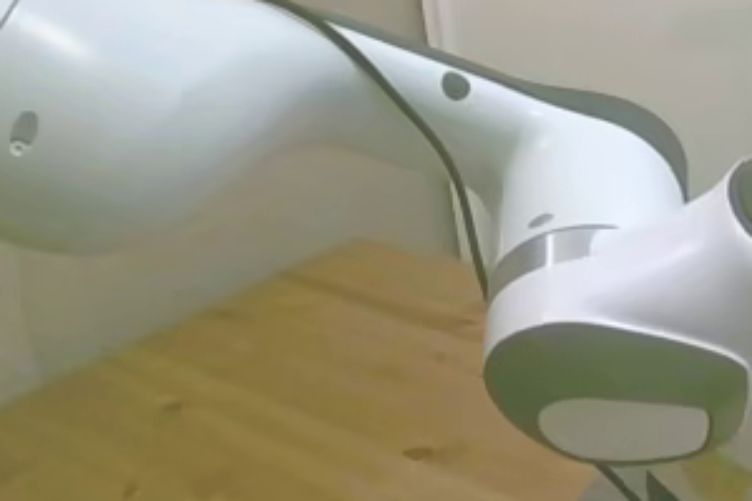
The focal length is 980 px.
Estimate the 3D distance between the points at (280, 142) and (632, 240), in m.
0.154
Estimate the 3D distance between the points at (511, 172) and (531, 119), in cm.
2.7
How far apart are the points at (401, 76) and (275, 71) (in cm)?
7.4
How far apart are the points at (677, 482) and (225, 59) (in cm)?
35.8
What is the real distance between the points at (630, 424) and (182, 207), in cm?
19.6
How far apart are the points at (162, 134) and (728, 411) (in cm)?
24.2
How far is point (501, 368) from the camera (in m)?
0.407
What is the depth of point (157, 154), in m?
0.336
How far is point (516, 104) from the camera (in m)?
0.474
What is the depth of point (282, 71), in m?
0.390
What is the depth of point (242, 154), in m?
0.374
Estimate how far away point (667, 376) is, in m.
0.384
